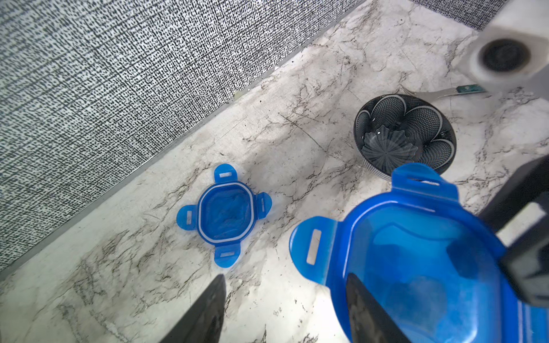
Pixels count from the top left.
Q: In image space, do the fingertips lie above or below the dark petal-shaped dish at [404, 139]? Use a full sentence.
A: The fingertips appear below the dark petal-shaped dish at [404, 139] in the picture.
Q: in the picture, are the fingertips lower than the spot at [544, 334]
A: No.
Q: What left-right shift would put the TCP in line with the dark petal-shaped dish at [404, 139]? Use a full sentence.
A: Centering the tool tip on the dark petal-shaped dish at [404, 139] calls for a sideways translation of 16.4 centimetres to the right.
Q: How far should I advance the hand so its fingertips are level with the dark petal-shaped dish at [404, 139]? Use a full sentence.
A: In the pointing direction, the distance still to close between the jaws and the dark petal-shaped dish at [404, 139] is 18.6 centimetres.
